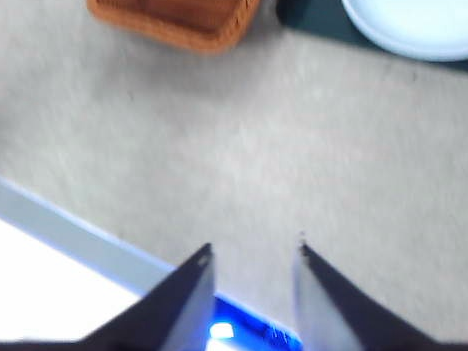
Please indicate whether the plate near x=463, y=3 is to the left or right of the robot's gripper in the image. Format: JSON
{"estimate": "right"}
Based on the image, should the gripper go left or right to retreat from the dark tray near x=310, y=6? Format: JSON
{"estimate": "left"}
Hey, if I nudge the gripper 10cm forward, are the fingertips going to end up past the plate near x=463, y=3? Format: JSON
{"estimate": false}
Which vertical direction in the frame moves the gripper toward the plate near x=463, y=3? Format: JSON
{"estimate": "up"}
